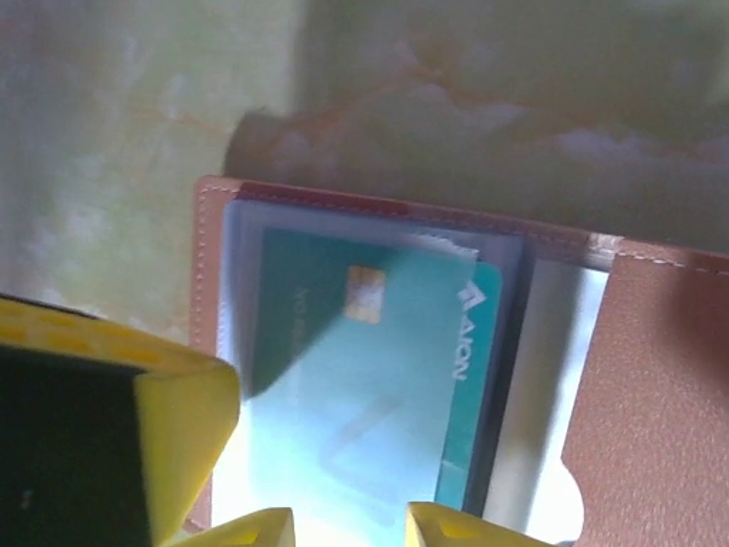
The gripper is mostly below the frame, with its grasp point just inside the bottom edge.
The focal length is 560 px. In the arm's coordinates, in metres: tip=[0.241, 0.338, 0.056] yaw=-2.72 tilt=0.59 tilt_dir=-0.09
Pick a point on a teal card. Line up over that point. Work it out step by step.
Teal card: at (371, 385)
Where the gripper would land: (408, 474)
Gap right in the picture: about -0.009 m
Gap up in the picture: about 0.017 m
Picture right, in the arm's axes = (cos(yaw), sin(yaw)) = (cos(-2.72), sin(-2.72)) = (-0.912, -0.409)
Picture up, in the arm's axes = (-sin(yaw), cos(yaw)) = (0.409, -0.912)
Move = gap right * picture right + gap up * picture up = -0.009 * (-0.912, -0.409) + 0.017 * (0.409, -0.912) = (0.015, -0.012) m
New position = tip + move = (0.241, 0.338) + (0.015, -0.012) = (0.256, 0.326) m
Length of the move = sqrt(0.015^2 + (-0.012)^2) = 0.019 m
Lined up to begin with (within 0.02 m)? 0.019 < 0.02, so yes
